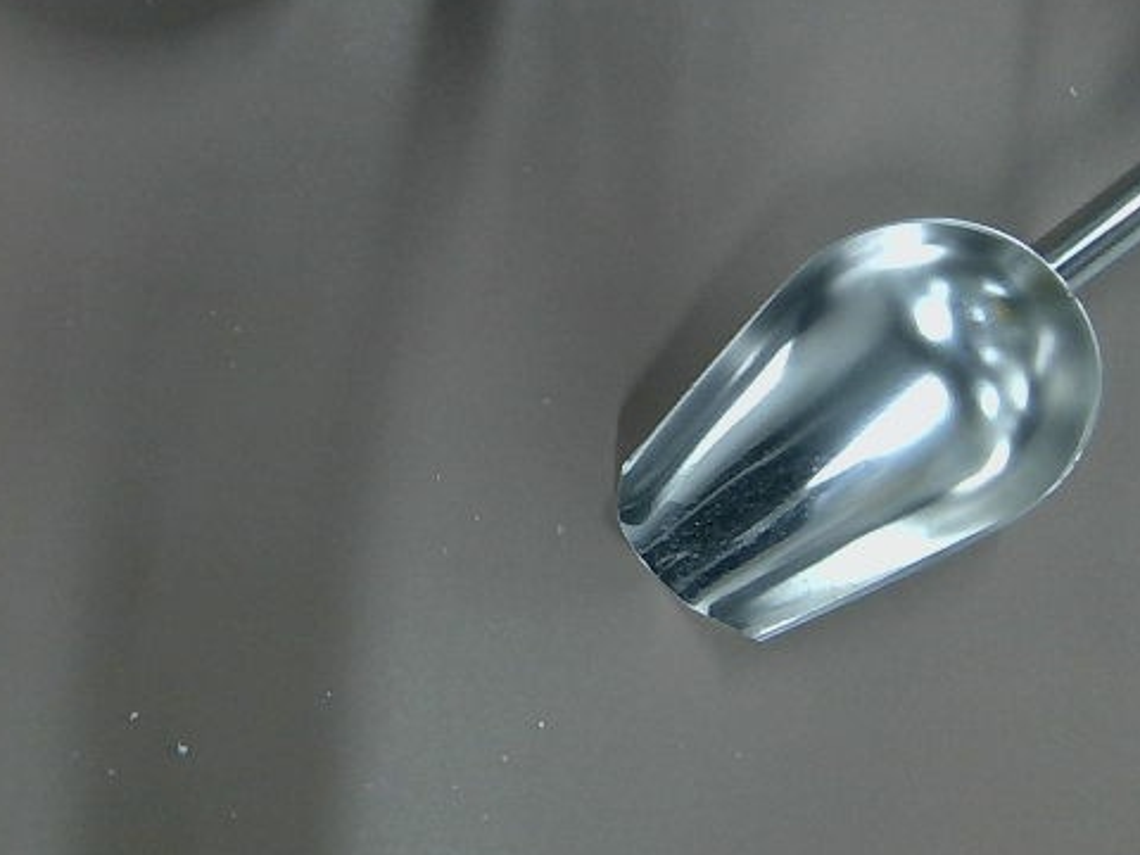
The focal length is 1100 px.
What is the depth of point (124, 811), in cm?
36.1
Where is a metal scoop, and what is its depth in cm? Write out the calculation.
Pixel: (906, 400)
Endpoints: (857, 236), (1001, 524)
Apparent span = sqrt((1001 - 857)^2 + (524 - 236)^2) = 322 px
Real span ≈ 10.0 cm
Distance = focal length * real span / apparent span = 1100 * 10.0 / 322 = 34.2 cm
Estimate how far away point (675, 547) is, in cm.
35.4
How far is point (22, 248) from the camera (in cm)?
36.9
